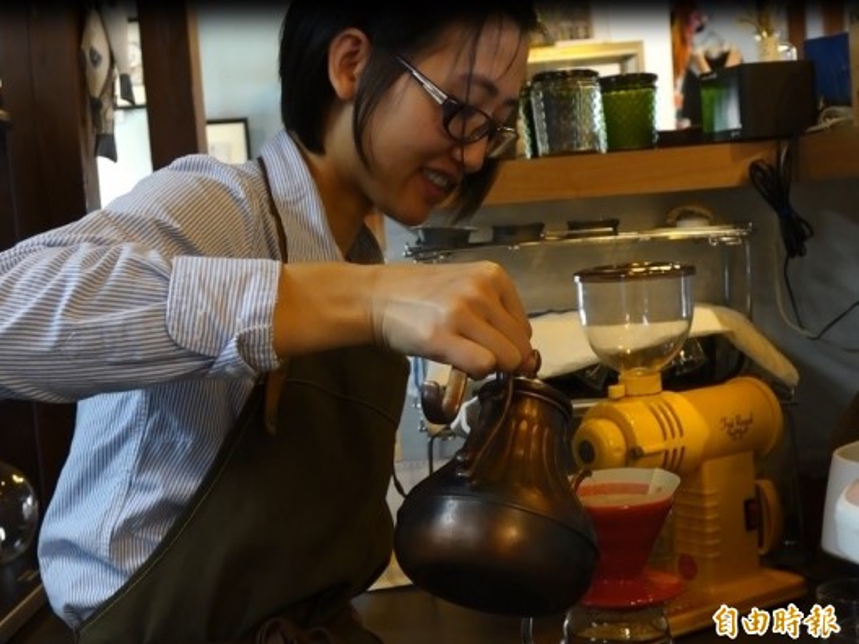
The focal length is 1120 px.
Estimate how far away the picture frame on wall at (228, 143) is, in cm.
336.5
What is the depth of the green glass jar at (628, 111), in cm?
161.5
